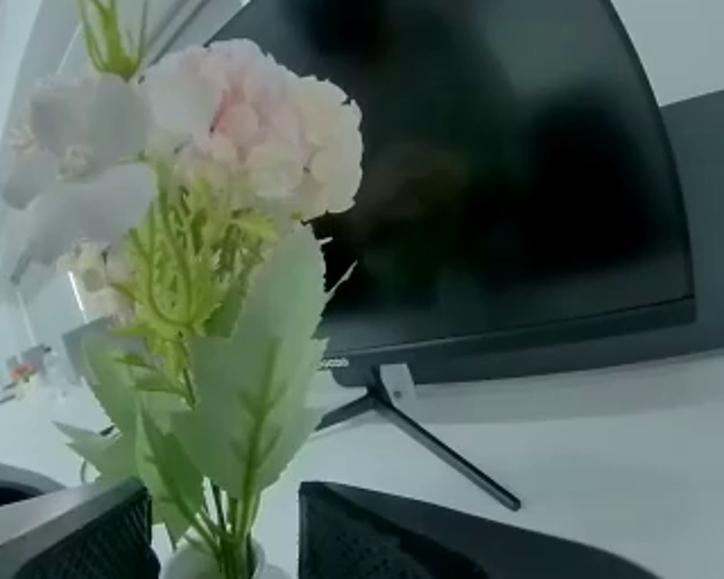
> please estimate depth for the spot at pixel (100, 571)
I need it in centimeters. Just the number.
4.8
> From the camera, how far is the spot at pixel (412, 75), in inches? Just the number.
9.6
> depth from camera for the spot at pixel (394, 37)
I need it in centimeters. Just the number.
23.8
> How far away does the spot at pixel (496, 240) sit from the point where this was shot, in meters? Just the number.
0.263
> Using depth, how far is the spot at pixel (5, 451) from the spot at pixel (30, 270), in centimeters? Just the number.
210.2
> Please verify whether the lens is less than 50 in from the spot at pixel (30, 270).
No
